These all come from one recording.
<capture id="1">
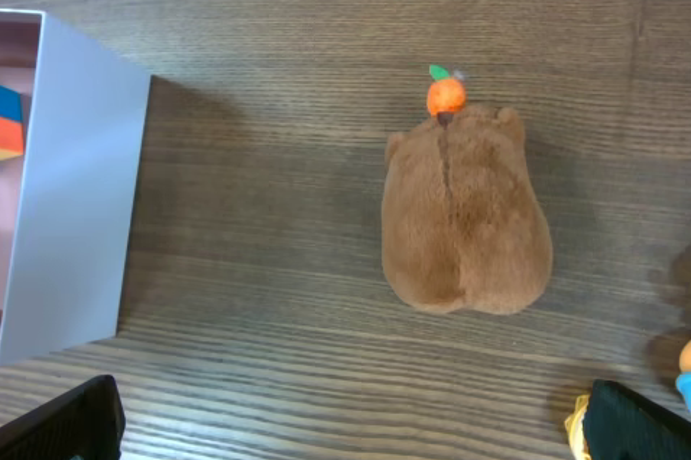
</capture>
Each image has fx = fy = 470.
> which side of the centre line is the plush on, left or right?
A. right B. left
A.
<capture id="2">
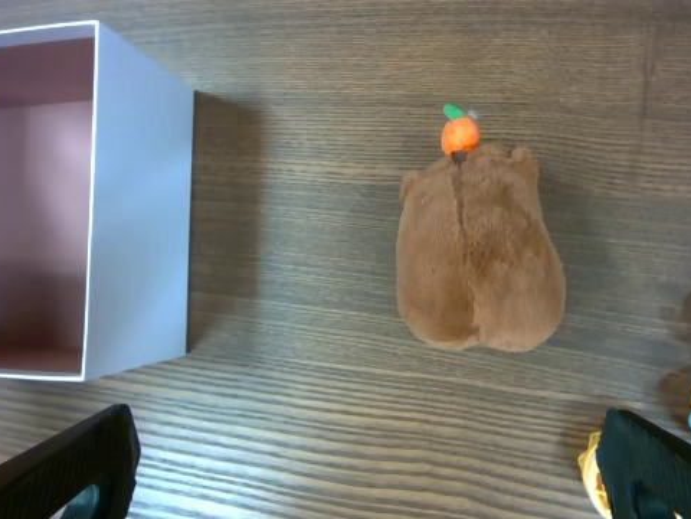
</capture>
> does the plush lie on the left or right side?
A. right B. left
A.
